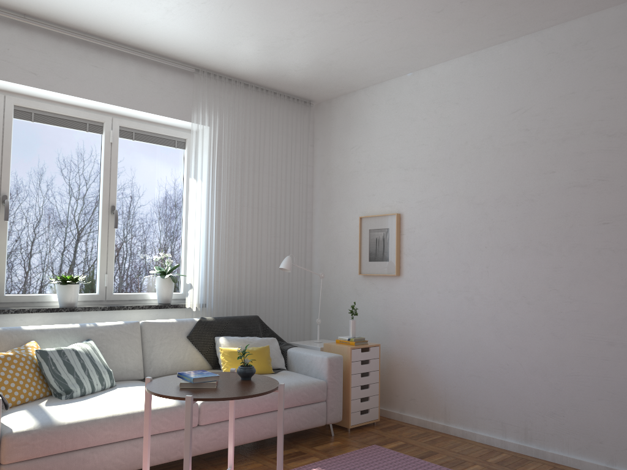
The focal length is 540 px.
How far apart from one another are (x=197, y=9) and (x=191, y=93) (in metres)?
1.08

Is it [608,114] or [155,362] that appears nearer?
[608,114]

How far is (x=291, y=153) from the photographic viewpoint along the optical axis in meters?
5.14

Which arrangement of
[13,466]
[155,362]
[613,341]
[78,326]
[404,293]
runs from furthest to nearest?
[404,293] → [155,362] → [78,326] → [613,341] → [13,466]

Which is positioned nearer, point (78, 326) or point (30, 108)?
point (78, 326)

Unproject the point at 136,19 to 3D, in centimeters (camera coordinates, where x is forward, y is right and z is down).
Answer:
(369, -120, -153)

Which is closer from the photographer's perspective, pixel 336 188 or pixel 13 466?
pixel 13 466

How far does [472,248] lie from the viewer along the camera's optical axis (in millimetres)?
4067

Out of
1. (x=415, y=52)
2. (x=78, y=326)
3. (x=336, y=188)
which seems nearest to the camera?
(x=78, y=326)

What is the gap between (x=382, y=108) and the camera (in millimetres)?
4802

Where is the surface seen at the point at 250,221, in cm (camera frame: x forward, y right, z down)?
(481, -56, -20)

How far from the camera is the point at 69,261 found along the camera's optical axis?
409cm

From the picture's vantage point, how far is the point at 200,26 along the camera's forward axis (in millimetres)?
3772

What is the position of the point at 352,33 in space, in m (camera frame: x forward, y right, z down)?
(3.85, 0.28, -1.50)

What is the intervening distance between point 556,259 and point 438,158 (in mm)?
1242

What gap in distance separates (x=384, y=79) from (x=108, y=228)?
2639 millimetres

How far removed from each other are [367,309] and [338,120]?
1824 millimetres

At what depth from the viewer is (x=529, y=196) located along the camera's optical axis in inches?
148

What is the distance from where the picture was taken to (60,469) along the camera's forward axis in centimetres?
269

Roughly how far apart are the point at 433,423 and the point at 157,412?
86.9 inches

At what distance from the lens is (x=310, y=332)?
17.6 ft

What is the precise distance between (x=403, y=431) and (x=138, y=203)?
9.17 ft

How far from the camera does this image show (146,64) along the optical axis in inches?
169
